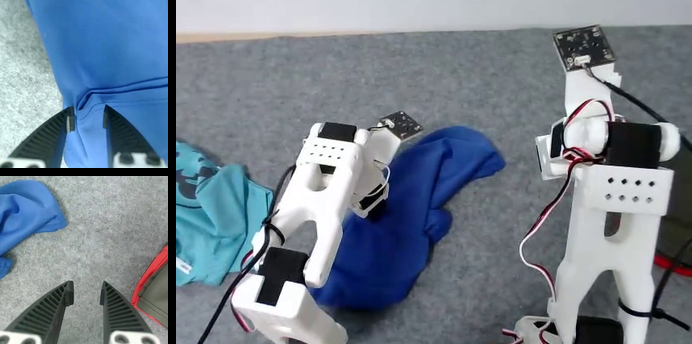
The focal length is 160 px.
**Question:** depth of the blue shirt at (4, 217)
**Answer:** The blue shirt at (4, 217) lies at roughly 23.7 cm from the camera.

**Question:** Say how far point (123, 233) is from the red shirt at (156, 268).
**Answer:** Between point (123, 233) and the red shirt at (156, 268), the distance is 8.6 cm.

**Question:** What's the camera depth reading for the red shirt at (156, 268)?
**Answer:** The distance between the lens and the red shirt at (156, 268) is 28.4 cm.

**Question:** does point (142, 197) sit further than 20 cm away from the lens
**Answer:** Yes

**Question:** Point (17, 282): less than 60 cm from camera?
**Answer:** Yes

